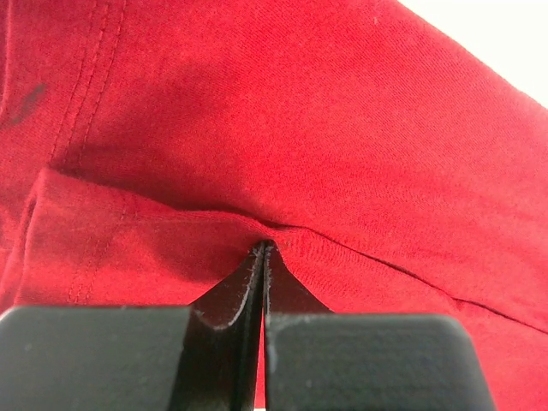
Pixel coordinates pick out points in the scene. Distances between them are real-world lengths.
I'm wondering how far the spot at (87, 44) is from the spot at (449, 175).

around 154 millimetres

I'm wondering how far the spot at (136, 60) is from the spot at (445, 170).

around 134 millimetres

I'm wondering how far the spot at (474, 163) is from the spot at (92, 81).

around 161 millimetres

